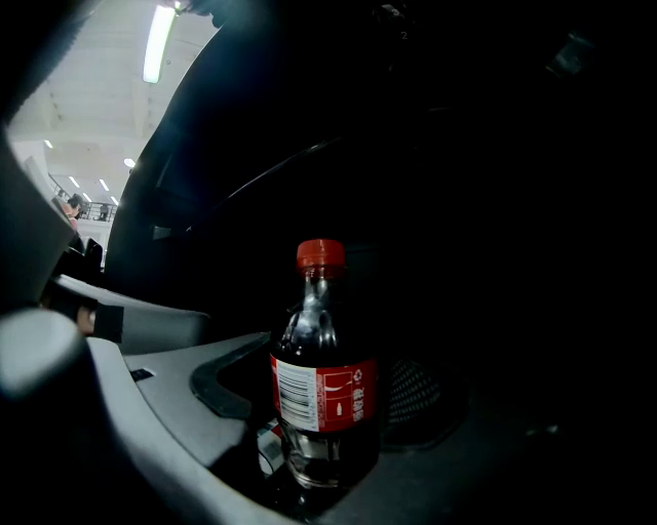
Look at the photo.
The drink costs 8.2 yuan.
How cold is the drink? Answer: I can't tell its temperature from a photo.
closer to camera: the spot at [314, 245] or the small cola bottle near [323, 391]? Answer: The small cola bottle near [323, 391].
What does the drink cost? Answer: 8.2 yuan
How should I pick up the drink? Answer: Grip it gently around the middle, keeping it upright
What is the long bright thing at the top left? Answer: A ceiling light
